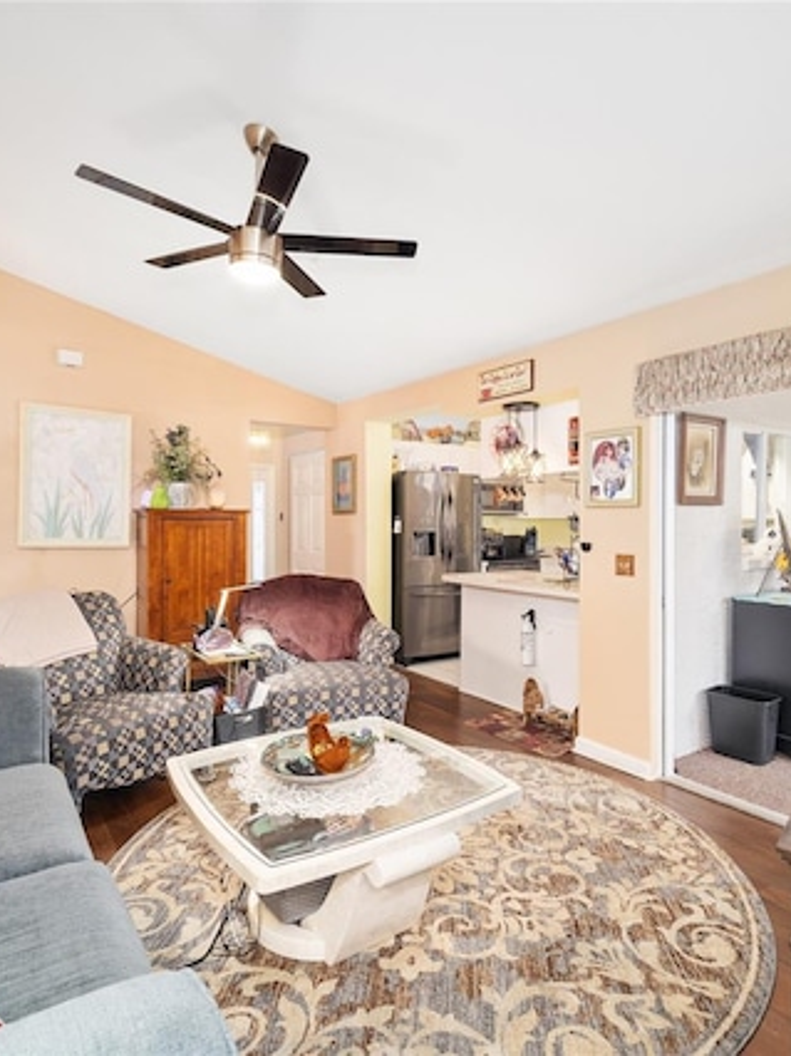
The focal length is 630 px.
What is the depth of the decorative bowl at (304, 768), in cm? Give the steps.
Edges: (260, 762), (375, 753)
Real span ~ 36.8 cm
Span in the image = sqrt((375 - 260)**2 + (762 - 753)**2) = 115 px
Depth = focal length * real span / span in the image = 630 * 36.8 / 115 = 201.6 cm
